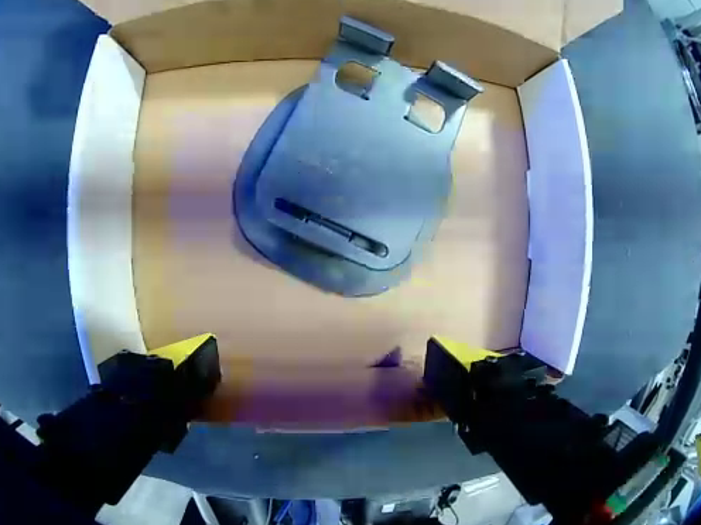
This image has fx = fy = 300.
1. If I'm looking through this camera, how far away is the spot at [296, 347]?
~0.119m
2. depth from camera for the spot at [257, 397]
~0.106m
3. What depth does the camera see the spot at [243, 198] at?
~0.103m
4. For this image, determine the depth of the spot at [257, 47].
~0.091m
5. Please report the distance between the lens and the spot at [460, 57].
~0.098m
